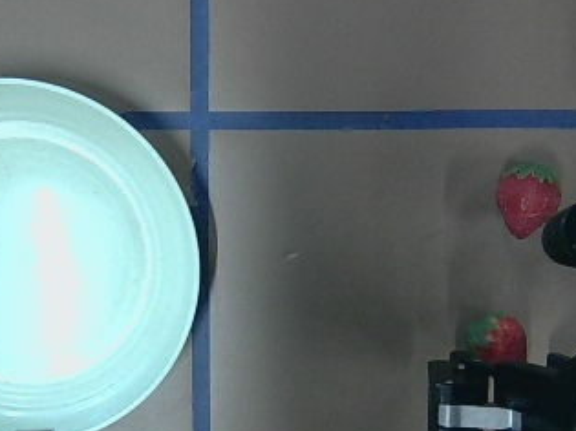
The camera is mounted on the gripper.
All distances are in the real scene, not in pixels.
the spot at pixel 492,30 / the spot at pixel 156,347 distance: 9.6 inches
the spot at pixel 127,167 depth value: 17.6 inches
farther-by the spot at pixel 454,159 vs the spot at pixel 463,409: 4.4 inches
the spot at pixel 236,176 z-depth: 18.2 inches
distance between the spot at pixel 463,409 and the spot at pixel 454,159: 6.2 inches
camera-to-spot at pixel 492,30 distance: 17.9 inches
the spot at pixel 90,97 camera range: 17.9 inches
